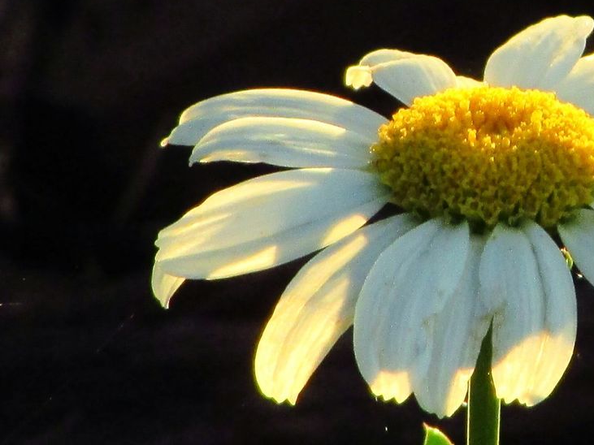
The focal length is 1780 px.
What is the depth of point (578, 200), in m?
0.180
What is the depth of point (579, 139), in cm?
18.4
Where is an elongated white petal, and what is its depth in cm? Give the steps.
Pixel: (267, 222)
Opposite edges: (157, 257), (382, 186)
Apparent size = sqrt((382 - 157)^2 + (257 - 186)^2) = 236 px
Real size: about 2.3 cm
Depth = focal length * real size / apparent size = 1780 * 2.3 / 236 = 17.3 cm
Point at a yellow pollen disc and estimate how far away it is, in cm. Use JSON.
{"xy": [493, 155], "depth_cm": 17.9}
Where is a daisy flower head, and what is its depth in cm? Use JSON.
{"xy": [491, 214], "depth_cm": 17.7}
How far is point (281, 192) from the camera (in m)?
0.179
